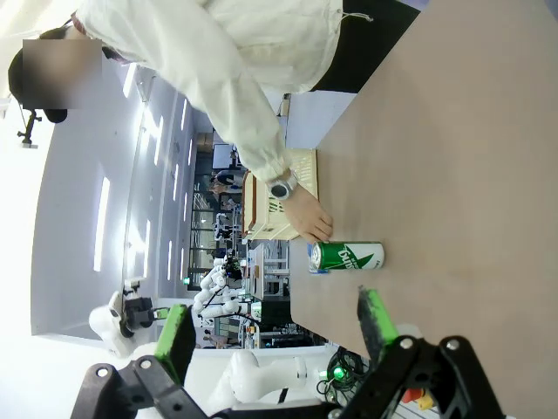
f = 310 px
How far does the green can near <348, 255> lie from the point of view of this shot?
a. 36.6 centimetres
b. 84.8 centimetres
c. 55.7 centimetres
c.
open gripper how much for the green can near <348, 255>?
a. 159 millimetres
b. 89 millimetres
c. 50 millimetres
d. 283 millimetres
c.
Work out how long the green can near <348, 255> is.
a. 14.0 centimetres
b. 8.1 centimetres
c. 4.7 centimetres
a.
